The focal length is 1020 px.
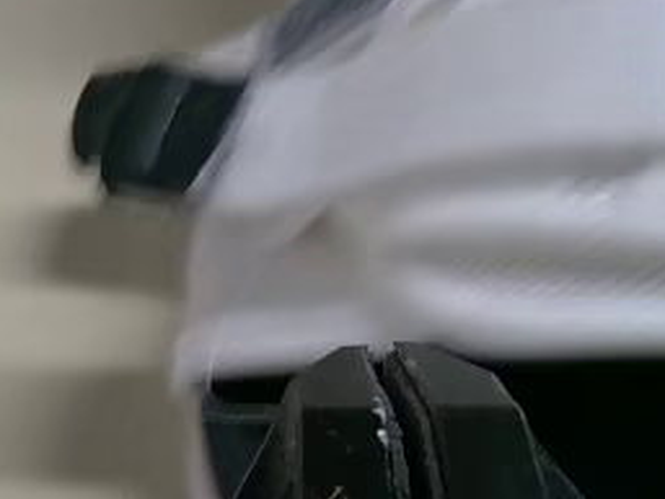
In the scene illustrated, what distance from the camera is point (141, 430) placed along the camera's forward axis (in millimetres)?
151

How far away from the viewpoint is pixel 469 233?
0.106 meters

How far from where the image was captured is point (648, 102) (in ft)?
0.350

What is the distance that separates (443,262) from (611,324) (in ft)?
0.062

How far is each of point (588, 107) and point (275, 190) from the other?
0.138ft

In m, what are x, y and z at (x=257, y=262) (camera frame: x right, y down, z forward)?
(-0.010, 0.002, 0.133)

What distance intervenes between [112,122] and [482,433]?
10.8 centimetres

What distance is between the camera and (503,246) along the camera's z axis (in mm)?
104

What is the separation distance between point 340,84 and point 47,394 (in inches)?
2.61

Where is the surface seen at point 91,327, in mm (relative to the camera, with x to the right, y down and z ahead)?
(-40, 13, 167)

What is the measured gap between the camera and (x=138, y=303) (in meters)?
0.172

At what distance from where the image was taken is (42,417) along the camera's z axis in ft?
0.502

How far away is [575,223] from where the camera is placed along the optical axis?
0.102 meters

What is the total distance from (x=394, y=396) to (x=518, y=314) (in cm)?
2.7

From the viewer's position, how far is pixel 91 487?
0.143 metres

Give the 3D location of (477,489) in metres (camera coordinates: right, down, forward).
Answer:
(0.010, 0.016, 0.068)

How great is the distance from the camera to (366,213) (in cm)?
11.8
